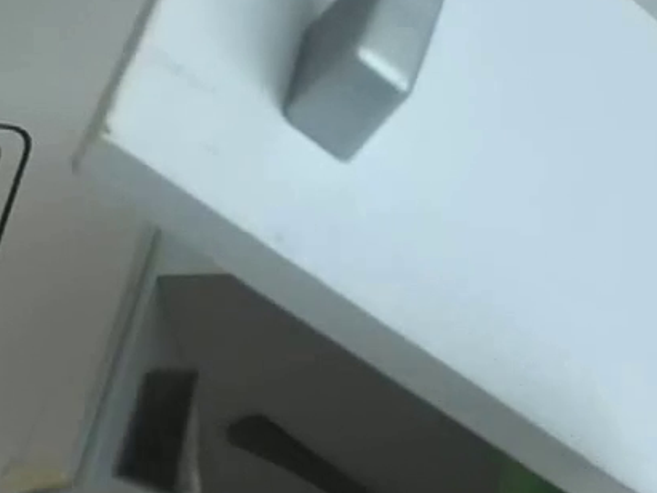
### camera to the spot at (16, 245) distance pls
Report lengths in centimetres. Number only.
41.7

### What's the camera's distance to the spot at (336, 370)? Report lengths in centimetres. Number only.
40.8

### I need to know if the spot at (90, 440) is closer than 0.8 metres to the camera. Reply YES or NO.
YES

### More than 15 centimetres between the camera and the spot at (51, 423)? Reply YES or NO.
YES

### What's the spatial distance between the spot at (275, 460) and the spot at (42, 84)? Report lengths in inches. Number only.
7.5

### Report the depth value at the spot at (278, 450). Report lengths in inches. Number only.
17.1

